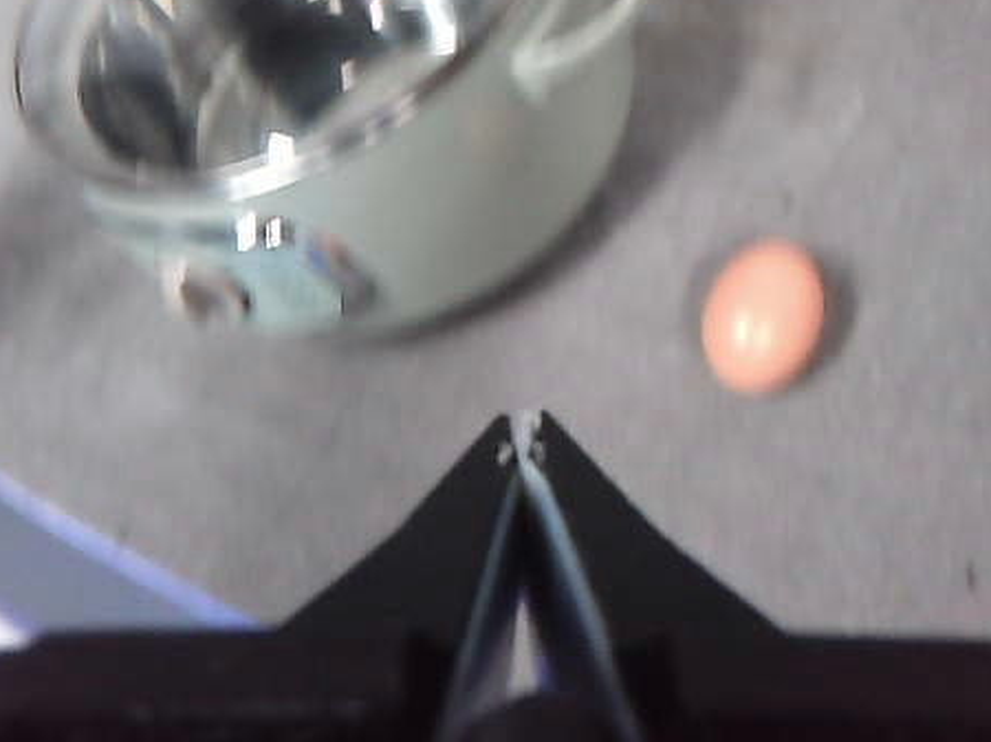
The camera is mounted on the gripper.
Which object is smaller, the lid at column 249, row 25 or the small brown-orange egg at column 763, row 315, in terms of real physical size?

The small brown-orange egg

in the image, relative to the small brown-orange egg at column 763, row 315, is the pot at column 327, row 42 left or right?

Left

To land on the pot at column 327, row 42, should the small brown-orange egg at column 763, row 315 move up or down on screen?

Up

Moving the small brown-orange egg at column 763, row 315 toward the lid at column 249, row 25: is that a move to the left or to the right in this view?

Left

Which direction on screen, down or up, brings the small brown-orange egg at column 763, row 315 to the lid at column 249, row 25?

Up

